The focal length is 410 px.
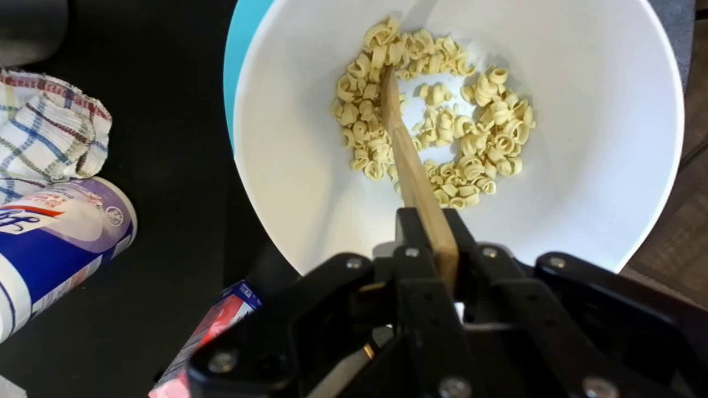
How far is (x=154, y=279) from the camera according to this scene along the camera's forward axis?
21.41 inches

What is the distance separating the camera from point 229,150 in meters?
0.465

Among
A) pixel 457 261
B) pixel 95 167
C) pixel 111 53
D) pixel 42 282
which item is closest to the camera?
pixel 457 261

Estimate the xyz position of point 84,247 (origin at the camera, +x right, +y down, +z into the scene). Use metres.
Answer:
(-0.281, 0.050, 0.428)

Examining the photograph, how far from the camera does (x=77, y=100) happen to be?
0.461 metres

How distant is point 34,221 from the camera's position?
0.394m

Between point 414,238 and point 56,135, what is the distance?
49.2cm

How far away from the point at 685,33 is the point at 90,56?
58.2 centimetres

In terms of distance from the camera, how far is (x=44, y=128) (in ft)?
1.529

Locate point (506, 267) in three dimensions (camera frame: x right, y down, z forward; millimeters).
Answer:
(45, 20, 120)

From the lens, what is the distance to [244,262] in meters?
0.517

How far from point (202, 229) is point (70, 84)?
0.215m

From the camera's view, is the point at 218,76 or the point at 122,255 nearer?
the point at 218,76

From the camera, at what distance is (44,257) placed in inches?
15.12

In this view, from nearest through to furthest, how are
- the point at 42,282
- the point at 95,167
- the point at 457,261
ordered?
the point at 457,261 < the point at 42,282 < the point at 95,167

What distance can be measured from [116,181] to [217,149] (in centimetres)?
13.9

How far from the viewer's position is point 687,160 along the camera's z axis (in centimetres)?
112.8

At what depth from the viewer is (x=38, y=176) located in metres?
0.477

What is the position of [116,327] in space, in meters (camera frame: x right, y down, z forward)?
(-0.338, 0.183, 0.584)

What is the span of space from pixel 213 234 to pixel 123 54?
221 millimetres

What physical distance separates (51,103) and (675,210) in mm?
1466

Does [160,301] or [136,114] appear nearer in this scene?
[136,114]

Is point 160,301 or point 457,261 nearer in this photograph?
point 457,261
